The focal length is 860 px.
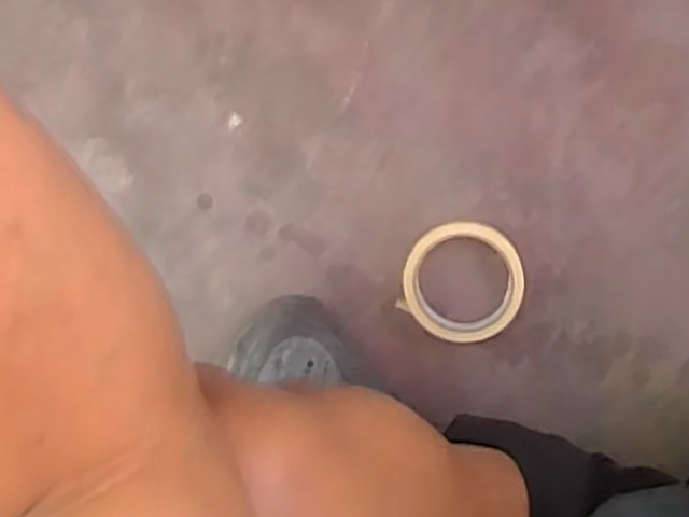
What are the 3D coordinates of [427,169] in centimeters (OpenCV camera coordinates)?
(6.8, -7.2, 68.7)

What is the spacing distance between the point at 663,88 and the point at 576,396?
0.872 ft

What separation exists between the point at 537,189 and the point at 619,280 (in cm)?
10.3

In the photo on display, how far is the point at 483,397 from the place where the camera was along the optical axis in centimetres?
71.4

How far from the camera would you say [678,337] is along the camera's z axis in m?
0.682

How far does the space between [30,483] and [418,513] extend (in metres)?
0.178

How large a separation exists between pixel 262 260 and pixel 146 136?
0.441 ft

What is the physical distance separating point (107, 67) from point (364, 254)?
0.827ft

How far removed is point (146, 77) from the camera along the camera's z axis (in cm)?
70.0

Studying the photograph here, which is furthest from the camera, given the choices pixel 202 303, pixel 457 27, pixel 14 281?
pixel 202 303

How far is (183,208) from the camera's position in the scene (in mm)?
715

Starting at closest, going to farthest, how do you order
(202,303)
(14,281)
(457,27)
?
1. (14,281)
2. (457,27)
3. (202,303)

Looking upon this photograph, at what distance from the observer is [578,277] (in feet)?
2.249

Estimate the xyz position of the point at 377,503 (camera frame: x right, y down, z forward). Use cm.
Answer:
(1.5, 10.2, 36.4)

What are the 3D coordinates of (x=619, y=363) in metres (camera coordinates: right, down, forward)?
(0.230, 0.088, 0.699)

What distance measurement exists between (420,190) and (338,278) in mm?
100

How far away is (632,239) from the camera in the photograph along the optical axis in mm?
675

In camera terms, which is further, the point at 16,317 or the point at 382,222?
the point at 382,222

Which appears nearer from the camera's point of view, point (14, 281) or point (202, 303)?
point (14, 281)

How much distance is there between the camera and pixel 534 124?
0.664 m

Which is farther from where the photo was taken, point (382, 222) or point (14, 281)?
point (382, 222)

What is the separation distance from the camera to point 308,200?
0.706 metres

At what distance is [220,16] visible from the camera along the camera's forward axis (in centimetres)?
68.1
